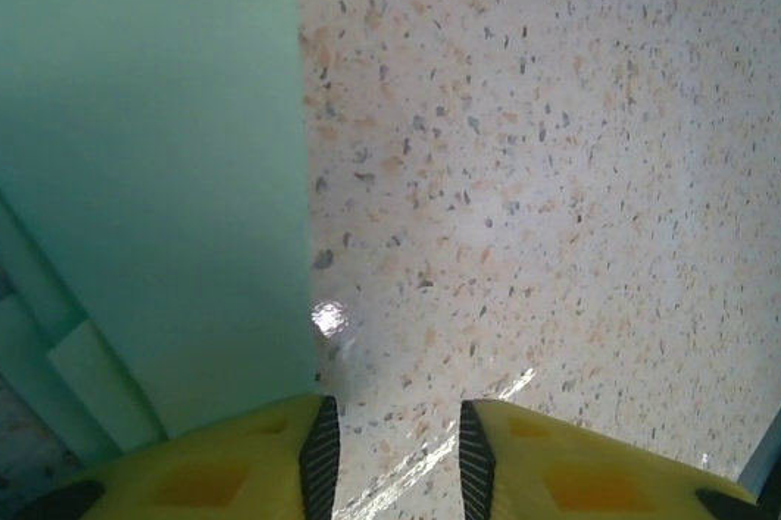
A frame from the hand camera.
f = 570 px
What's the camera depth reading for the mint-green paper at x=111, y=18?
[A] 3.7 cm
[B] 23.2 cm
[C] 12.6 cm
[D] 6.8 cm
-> [D] 6.8 cm
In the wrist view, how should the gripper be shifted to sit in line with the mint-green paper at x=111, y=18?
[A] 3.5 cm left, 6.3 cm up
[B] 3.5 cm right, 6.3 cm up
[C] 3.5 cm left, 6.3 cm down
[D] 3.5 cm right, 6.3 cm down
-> [A] 3.5 cm left, 6.3 cm up
